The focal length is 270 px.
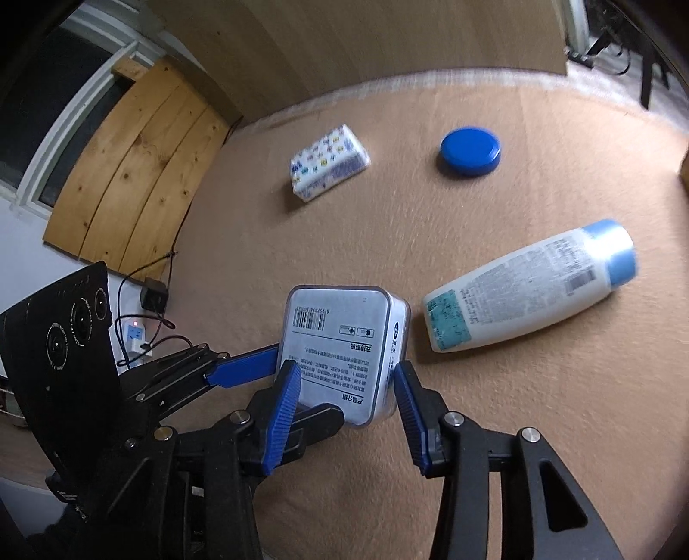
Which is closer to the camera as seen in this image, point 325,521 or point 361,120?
point 325,521

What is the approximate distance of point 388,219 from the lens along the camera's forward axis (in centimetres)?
20.3

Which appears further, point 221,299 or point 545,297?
point 221,299

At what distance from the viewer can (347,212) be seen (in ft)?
0.74

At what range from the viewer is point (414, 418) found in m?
0.08

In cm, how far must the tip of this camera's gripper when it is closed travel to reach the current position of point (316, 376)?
1.7

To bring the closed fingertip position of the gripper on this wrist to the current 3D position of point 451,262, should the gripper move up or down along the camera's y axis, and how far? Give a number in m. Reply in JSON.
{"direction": "up", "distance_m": 0.061}

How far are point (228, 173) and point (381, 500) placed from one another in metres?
0.49

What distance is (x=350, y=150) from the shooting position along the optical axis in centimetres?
21.1

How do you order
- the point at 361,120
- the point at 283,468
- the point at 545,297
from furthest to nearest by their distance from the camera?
the point at 361,120 > the point at 283,468 > the point at 545,297

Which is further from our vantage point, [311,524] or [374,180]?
[374,180]

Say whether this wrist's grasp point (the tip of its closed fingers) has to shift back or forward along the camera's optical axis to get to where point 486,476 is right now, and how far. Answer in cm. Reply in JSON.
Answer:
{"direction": "back", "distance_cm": 8.0}

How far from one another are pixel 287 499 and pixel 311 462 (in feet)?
0.17

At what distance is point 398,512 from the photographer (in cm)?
13.4

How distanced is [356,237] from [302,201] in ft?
0.29

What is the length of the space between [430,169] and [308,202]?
4.94 inches

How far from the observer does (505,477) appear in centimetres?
6.0

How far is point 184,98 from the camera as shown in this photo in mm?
359

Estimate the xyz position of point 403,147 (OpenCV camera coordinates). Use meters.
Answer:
(0.054, -0.141, 0.216)

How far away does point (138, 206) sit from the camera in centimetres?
36.1

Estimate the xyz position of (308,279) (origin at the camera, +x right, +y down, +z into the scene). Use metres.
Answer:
(-0.031, -0.017, 0.226)

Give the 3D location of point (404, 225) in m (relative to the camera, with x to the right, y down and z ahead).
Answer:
(0.045, -0.056, 0.194)

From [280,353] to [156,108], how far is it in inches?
21.82

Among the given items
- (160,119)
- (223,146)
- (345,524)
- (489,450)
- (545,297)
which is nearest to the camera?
(489,450)

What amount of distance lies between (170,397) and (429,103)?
0.34 meters

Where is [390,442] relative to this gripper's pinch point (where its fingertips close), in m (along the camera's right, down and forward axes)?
(0.028, 0.057, 0.025)

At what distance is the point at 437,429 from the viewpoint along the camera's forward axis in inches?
2.87
